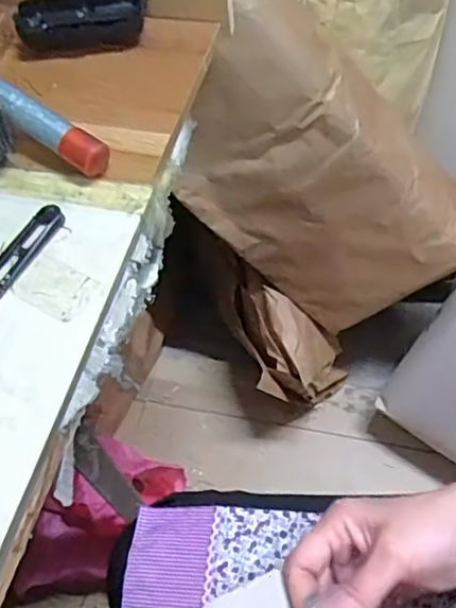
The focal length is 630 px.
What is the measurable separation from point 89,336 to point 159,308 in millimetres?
691

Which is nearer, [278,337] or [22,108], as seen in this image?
[22,108]

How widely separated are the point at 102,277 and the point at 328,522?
20.6 centimetres

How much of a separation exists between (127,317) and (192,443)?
67.7 cm

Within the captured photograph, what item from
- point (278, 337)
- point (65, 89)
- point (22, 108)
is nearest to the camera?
point (22, 108)

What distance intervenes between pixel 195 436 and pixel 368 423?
0.29 meters

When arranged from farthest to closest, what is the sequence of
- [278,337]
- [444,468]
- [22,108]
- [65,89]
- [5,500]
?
[444,468] > [278,337] > [65,89] > [22,108] > [5,500]

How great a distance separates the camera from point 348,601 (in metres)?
0.32

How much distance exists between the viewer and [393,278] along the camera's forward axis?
2.847 ft

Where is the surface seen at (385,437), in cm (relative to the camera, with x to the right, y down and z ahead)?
(26.2, 22.3, 103.6)

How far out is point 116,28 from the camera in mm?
538

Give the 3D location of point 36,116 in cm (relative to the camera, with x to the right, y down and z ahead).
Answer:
(-13.6, -13.4, 44.9)

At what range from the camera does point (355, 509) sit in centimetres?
35.0

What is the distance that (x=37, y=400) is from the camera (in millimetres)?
365

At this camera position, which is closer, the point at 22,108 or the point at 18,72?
the point at 22,108

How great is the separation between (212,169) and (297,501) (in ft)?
1.49

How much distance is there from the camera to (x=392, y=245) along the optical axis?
0.83m

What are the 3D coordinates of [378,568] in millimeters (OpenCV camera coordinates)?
(78, 138, 324)

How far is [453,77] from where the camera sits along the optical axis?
92.0 cm

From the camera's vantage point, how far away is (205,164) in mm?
801

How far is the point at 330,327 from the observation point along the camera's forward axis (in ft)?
3.13

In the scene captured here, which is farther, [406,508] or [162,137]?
[162,137]
